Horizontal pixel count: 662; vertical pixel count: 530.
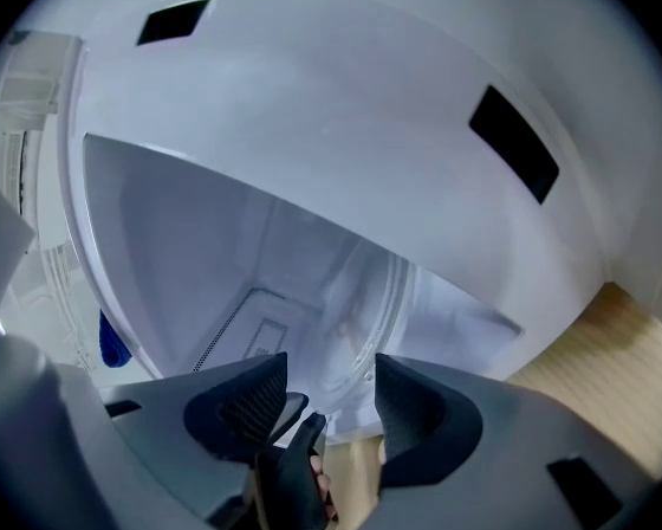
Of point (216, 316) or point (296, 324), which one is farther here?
point (296, 324)

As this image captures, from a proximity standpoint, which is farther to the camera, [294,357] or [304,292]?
[304,292]

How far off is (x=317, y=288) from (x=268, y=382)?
0.332 metres

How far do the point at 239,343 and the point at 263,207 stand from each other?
0.786 ft

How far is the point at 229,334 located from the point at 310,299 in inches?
7.36

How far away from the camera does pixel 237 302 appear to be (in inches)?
12.57

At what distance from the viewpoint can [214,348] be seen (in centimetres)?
23.7

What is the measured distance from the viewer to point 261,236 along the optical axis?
316 mm

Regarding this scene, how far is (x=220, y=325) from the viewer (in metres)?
0.267

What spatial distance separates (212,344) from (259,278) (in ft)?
0.555

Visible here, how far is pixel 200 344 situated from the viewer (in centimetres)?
21.7

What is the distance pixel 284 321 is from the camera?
37.1 cm

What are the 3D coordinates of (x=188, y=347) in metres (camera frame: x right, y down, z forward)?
(-0.193, 0.111, 0.190)

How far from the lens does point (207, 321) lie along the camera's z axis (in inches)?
9.37

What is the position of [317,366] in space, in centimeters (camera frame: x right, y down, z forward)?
(-2.1, 16.1, 26.0)

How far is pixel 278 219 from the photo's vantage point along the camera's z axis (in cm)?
30.4

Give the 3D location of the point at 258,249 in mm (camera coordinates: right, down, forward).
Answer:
(-140, -31, 330)

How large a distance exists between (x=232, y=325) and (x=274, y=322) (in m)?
0.095

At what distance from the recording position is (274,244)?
0.332m

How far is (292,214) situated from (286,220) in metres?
0.016
